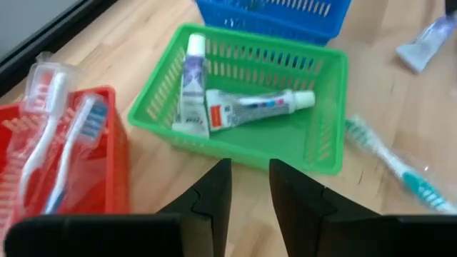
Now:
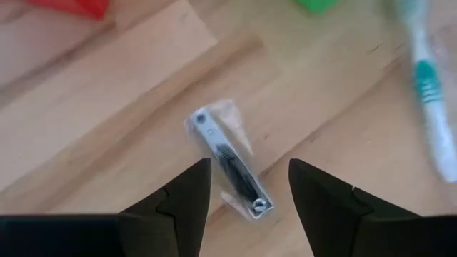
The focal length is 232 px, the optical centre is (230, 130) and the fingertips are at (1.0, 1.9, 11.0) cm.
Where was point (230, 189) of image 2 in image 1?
out of view
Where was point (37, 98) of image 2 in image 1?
out of view
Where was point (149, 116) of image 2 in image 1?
out of view
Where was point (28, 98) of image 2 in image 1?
out of view
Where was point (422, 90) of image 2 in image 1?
[423, 196]
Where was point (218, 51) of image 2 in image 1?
out of view
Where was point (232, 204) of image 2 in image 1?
out of view
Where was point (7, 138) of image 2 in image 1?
out of view
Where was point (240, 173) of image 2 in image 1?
out of view
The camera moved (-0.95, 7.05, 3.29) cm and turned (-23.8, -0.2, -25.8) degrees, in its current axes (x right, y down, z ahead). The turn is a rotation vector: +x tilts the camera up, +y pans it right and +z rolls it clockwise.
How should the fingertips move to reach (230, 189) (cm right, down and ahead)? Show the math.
Same point in image 1: out of view, so can't triangulate
Depth ~ 16.2 cm
Right of the camera = (x - centre x) * depth / focal length = (230 - 230) * 16.2 / 232 = 0.0 cm
Down from the camera = (y - centre y) * depth / focal length = (189 - 130) * 16.2 / 232 = 4.1 cm
Offset = (right, down, depth) - fingertips = (0.0, 4.1, 16.2) - (1.0, 1.9, 11.0) = (-1.0, 2.2, 5.2) cm
Between the fingers? no
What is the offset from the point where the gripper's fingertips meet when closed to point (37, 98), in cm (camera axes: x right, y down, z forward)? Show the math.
Same point in image 1: out of view, so can't triangulate
Depth ~ 14.9 cm
Right of the camera ~ -12.6 cm
Down from the camera ~ -2.1 cm
Offset = (right, down, depth) - fingertips = (-12.6, -2.1, 14.9) - (1.0, 1.9, 11.0) = (-13.6, -4.0, 3.9) cm
Between the fingers? no
